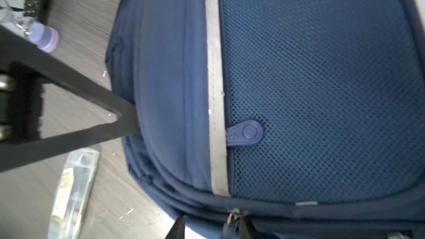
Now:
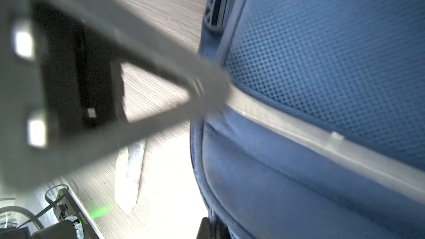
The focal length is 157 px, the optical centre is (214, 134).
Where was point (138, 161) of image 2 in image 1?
[86, 186]
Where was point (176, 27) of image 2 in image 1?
hidden
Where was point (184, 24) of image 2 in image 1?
hidden
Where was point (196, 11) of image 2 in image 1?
hidden
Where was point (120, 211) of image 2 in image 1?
out of view
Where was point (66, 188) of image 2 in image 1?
out of view
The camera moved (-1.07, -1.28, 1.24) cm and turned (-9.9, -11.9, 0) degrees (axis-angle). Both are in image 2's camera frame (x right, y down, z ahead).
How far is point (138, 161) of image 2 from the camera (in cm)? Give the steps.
Match in image 1: (86, 186)
Lens distortion: small
Corrected for the turn = (86, 186) rotated by (9.9, 11.9, 0) degrees = (136, 153)
Shift in y = 153 − 161 = -8 px, too small to triangulate
Depth ≈ 25.4 cm
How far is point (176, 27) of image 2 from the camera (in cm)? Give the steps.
Match in image 1: hidden, so can't triangulate
Depth ≈ 22.6 cm
